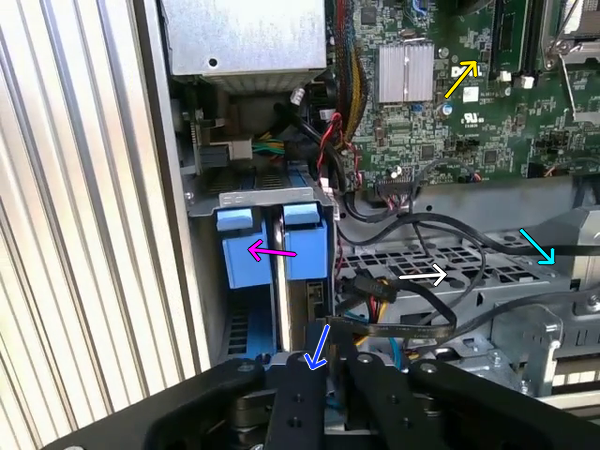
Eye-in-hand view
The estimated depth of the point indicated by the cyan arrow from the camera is 28 cm.
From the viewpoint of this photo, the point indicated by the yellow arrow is 30 cm away.
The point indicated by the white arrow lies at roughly 30 cm from the camera.
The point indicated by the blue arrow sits 11 cm from the camera.
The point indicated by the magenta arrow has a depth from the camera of 18 cm.
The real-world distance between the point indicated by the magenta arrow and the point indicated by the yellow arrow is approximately 25 cm.
